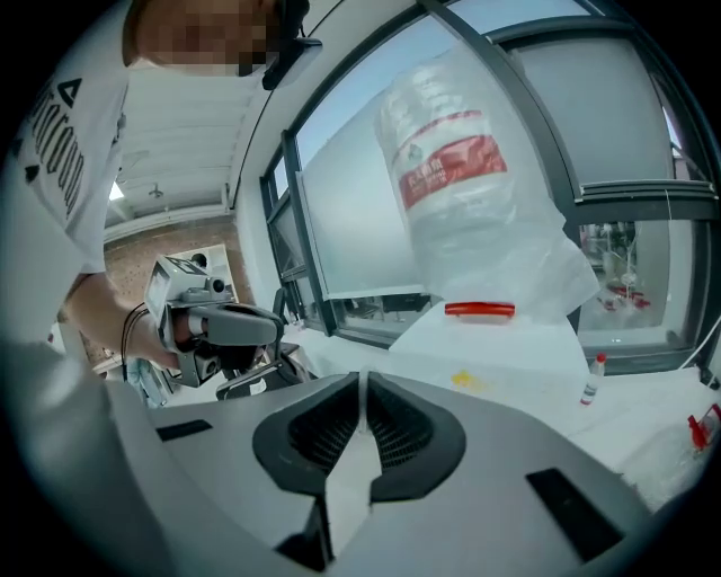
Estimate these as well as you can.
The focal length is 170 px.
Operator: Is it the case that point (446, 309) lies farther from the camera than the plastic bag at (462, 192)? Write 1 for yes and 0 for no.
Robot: 1
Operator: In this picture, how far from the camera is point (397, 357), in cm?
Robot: That's 27.7 centimetres.
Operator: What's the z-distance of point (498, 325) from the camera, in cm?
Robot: 21.1 centimetres from the camera.
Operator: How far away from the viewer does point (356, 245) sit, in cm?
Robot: Around 117.8 centimetres.
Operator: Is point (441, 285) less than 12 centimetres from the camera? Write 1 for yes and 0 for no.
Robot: 0
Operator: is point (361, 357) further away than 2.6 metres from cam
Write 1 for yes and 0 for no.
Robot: 0
